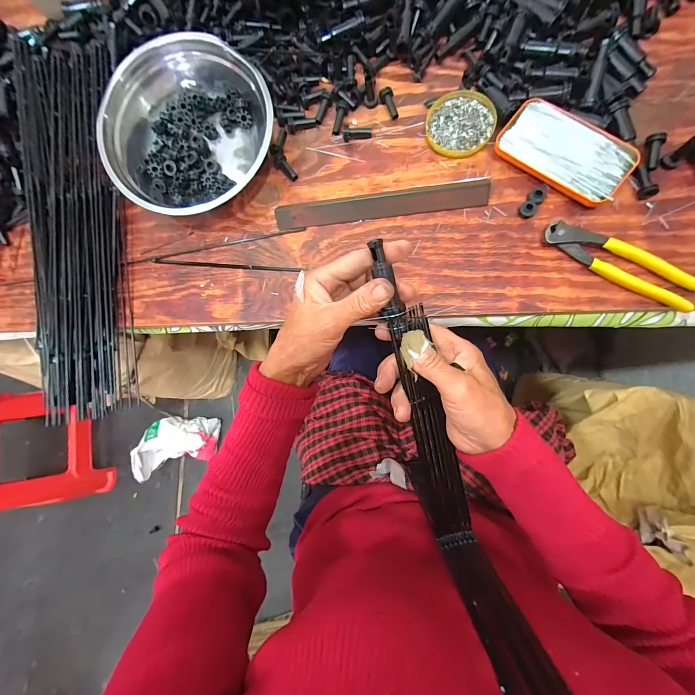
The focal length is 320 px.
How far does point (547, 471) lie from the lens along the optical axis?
250 mm

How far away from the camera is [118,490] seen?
125.0cm

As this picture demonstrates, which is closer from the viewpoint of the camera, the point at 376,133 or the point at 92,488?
the point at 376,133

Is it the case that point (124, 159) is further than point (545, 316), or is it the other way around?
point (124, 159)

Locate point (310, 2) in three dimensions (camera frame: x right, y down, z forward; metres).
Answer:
(-0.053, -0.490, 0.458)

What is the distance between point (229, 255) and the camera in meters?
0.441

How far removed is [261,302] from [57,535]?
1.578 metres

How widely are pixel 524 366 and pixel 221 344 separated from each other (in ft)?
3.330

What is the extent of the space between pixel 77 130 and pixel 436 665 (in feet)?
2.391

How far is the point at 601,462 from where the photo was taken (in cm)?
62.5

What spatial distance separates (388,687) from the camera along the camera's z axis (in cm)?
15.8

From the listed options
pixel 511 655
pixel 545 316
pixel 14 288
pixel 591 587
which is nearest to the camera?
pixel 511 655

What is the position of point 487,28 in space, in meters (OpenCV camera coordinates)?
(0.179, -0.407, 0.412)

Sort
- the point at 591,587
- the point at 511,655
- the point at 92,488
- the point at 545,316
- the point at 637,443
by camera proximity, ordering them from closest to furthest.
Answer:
the point at 511,655 → the point at 591,587 → the point at 545,316 → the point at 637,443 → the point at 92,488

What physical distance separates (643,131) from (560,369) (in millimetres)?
799

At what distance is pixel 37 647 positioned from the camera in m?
1.223

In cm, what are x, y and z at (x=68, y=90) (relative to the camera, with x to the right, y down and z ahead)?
(-41.5, -38.3, 48.0)

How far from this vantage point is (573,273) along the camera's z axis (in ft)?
1.216

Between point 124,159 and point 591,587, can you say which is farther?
point 124,159

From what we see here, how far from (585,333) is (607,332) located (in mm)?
54

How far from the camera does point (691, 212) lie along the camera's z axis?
0.360 meters

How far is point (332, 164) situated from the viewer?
43.9cm

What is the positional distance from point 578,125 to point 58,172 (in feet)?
2.265
